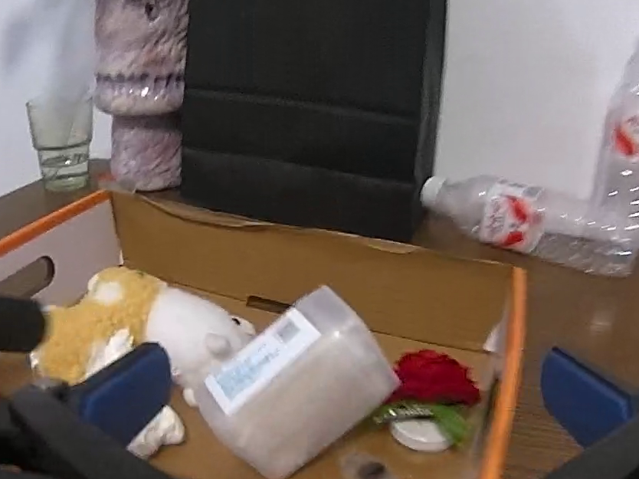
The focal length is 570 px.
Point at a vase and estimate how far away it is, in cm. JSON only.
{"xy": [141, 22], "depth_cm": 56.1}
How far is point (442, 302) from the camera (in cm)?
38.6
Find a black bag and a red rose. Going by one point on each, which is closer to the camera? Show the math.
Black bag: at (316, 43), depth ≈ 51.9 cm
Red rose: at (430, 375), depth ≈ 29.0 cm
Comparison: 29.0 < 51.9
Answer: red rose
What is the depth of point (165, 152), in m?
0.639
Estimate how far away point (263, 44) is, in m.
0.535
